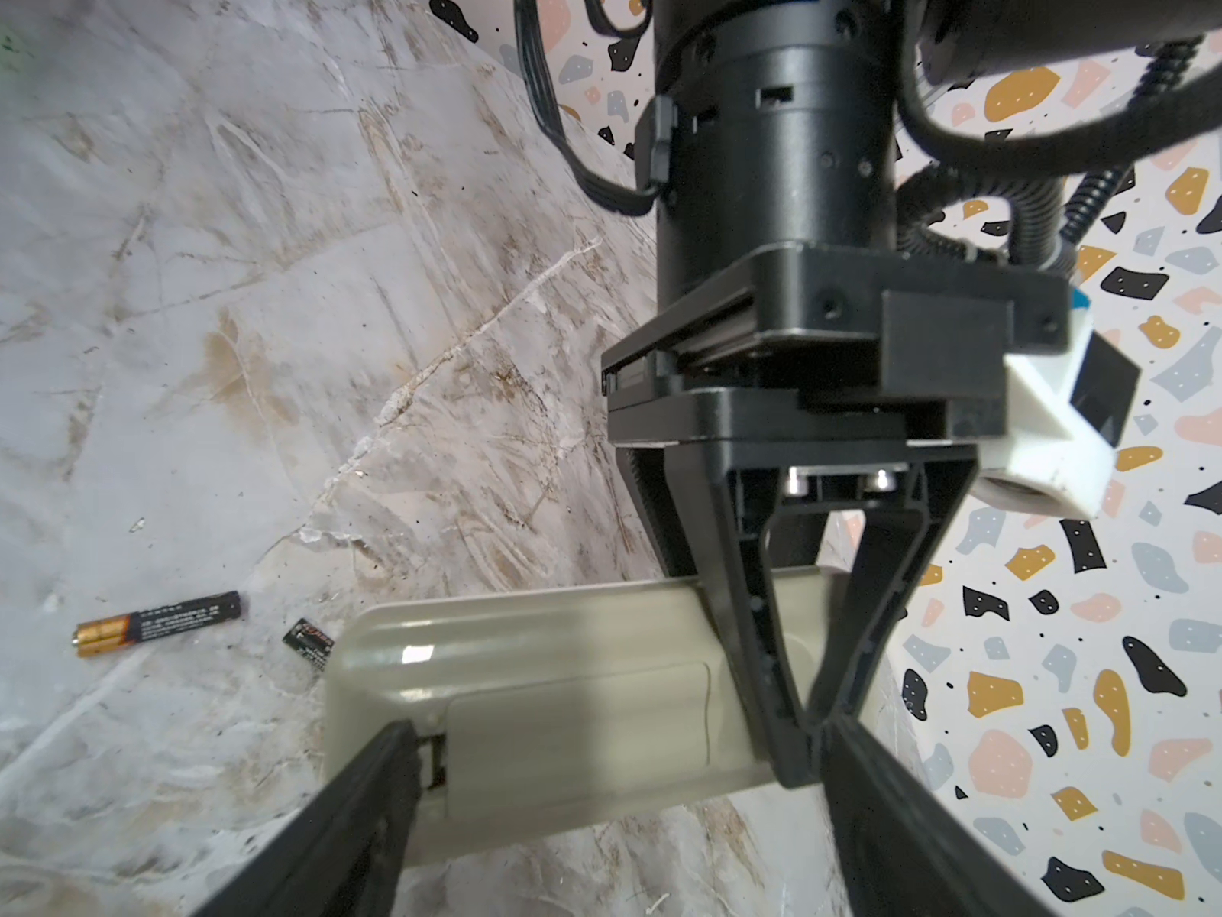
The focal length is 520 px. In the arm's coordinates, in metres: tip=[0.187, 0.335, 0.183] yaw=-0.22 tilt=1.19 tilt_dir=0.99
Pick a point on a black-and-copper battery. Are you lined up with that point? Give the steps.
Black-and-copper battery: pixel (103, 635)
Where the gripper would land if lowered vertically: (564, 755)
Error right in the image ≈ -0.082 m
Error up in the image ≈ 0.038 m
Image right, in the arm's axes = (cos(yaw), sin(yaw)) = (cos(-0.22), sin(-0.22)) = (0.976, -0.218)
Image up, in the arm's axes = (-sin(yaw), cos(yaw)) = (0.218, 0.976)
Move = error right * image right + error up * image up = -0.082 * (0.976, -0.218) + 0.038 * (0.218, 0.976) = (-0.072, 0.055) m
Goal = tip + move = (0.187, 0.335) + (-0.072, 0.055) = (0.115, 0.390) m
Distance to move = sqrt((-0.072)^2 + 0.055^2) = 0.091 m
Lined up (within 0.02 m)? 0.091 >= 0.02, so no
